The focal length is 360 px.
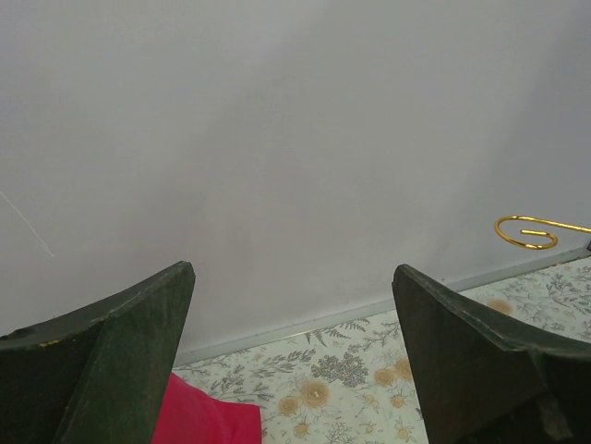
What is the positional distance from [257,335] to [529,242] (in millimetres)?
556

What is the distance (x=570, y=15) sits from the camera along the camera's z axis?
46.1cm

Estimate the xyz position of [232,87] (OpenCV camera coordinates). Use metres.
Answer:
(-0.073, -0.155, 0.398)

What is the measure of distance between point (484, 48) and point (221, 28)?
0.329 meters

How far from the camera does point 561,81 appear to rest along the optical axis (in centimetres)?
51.1

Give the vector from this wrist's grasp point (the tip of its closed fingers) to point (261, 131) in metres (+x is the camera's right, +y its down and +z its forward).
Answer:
(-0.040, -0.134, 0.284)

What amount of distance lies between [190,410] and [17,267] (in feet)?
0.920

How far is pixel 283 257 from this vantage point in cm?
55.2

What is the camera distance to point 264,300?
59.1cm

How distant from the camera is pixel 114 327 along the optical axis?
0.286ft

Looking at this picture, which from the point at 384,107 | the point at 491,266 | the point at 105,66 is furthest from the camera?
the point at 491,266

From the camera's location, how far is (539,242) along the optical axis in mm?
709

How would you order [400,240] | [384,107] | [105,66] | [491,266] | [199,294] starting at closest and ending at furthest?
[105,66], [384,107], [199,294], [400,240], [491,266]

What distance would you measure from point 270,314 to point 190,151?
1.032 ft

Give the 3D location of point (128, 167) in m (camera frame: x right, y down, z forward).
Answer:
(-0.196, -0.069, 0.414)

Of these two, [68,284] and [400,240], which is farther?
[400,240]

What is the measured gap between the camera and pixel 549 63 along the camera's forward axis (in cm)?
49.0

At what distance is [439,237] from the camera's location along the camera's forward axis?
62.0cm

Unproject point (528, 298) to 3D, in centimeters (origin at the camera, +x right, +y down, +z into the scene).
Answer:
(41.3, 12.7, 63.4)

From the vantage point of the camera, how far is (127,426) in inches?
3.71

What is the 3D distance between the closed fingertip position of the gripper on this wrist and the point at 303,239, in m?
0.392

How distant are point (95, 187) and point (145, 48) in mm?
167

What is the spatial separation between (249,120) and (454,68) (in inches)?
10.71

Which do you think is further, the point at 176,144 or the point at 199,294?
the point at 199,294

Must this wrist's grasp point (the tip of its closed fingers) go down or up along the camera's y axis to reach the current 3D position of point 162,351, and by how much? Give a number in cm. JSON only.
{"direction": "down", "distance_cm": 2.2}

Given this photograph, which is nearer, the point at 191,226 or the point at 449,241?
the point at 191,226

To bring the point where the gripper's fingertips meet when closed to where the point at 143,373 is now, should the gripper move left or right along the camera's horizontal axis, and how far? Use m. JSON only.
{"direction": "left", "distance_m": 0.041}
